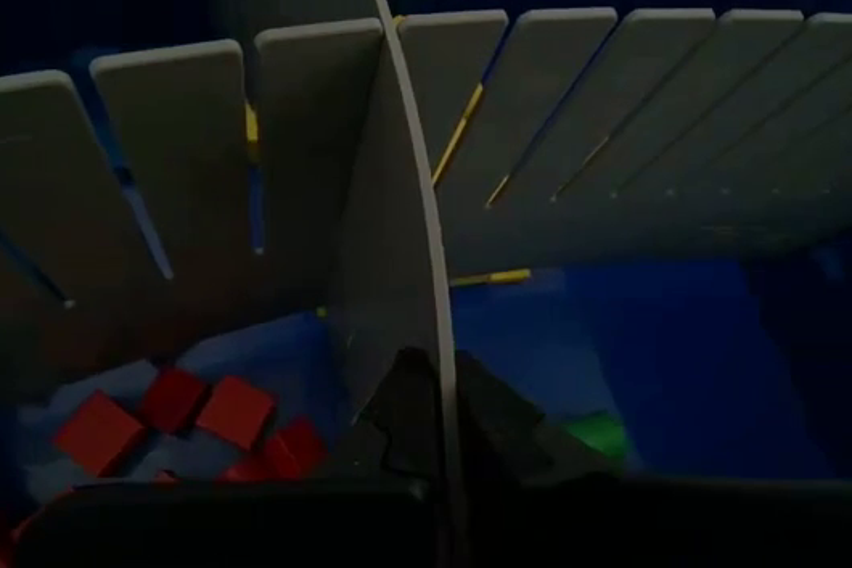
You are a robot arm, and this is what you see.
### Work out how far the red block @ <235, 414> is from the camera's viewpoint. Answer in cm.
25.8

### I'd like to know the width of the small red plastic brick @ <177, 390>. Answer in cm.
2.5

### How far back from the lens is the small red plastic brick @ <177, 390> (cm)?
25.9

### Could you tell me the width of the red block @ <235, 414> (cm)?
2.9

